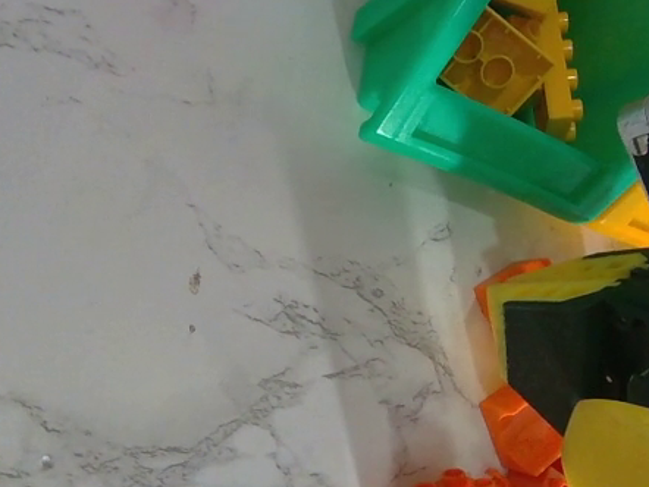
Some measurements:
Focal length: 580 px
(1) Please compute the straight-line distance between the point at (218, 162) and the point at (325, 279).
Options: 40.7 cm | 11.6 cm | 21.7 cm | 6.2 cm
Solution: 6.2 cm
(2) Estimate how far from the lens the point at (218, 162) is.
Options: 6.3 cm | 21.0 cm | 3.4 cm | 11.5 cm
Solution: 21.0 cm
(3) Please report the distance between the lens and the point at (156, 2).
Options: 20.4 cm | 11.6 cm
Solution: 20.4 cm
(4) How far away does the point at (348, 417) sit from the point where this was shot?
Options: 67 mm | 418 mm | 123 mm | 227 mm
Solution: 227 mm
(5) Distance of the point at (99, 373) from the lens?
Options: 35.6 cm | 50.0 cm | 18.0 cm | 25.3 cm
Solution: 18.0 cm
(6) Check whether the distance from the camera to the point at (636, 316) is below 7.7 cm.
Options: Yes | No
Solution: No
